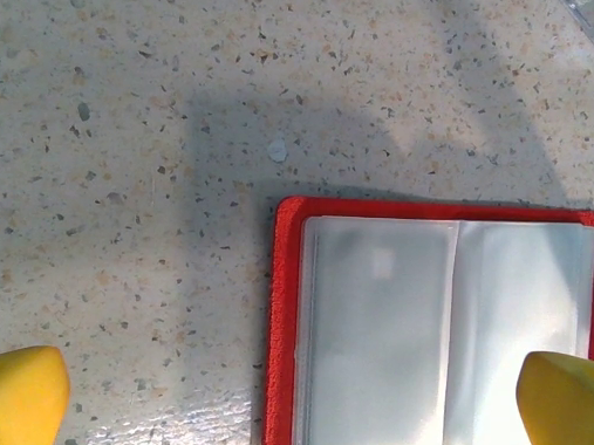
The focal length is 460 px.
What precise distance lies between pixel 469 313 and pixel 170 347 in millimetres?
113

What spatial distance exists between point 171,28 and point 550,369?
5.49 inches

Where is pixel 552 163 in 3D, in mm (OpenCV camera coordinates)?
(112, -26, 200)

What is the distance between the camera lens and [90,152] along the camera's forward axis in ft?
0.46

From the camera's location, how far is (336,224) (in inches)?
6.18

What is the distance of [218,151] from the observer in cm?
15.3

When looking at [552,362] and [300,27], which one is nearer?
[552,362]

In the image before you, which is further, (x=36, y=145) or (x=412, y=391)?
(x=412, y=391)

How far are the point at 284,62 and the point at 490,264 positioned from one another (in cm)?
11.1

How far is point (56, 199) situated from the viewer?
0.14 metres

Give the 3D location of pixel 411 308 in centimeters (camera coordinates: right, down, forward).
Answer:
(4.2, 3.2, 17.0)

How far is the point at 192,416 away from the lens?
0.512 feet

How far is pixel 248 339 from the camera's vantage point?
0.528ft

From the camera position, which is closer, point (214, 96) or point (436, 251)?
point (214, 96)

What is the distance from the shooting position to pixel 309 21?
6.31 inches

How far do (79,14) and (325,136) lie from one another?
0.09 metres

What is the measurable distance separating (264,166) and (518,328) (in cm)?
12.3

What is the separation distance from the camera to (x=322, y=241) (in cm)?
15.6

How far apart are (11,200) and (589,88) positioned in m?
0.23

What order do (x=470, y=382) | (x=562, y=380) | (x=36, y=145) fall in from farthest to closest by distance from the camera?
(x=470, y=382) > (x=36, y=145) > (x=562, y=380)

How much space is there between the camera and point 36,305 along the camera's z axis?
0.453 feet

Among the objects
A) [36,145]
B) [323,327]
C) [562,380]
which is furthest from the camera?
[323,327]

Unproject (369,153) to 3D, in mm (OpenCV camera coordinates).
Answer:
(27, -26, 171)
